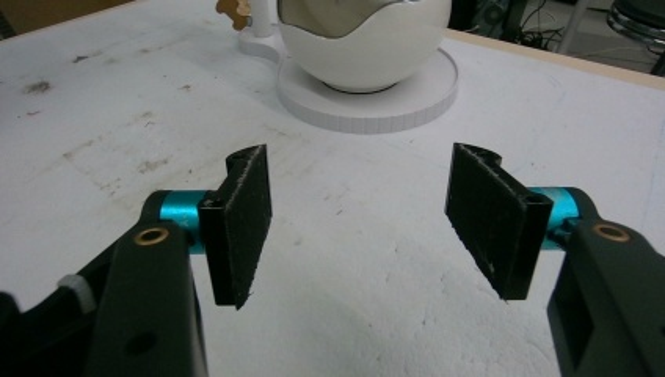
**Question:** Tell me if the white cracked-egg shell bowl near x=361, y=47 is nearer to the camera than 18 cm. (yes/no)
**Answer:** No.

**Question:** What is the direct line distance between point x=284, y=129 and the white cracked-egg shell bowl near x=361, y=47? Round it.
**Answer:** ~9 cm.

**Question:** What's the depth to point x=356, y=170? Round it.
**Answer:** ~24 cm.

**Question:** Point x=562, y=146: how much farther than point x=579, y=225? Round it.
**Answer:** ~17 cm.

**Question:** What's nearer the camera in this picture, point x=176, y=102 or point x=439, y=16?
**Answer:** Point x=439, y=16.

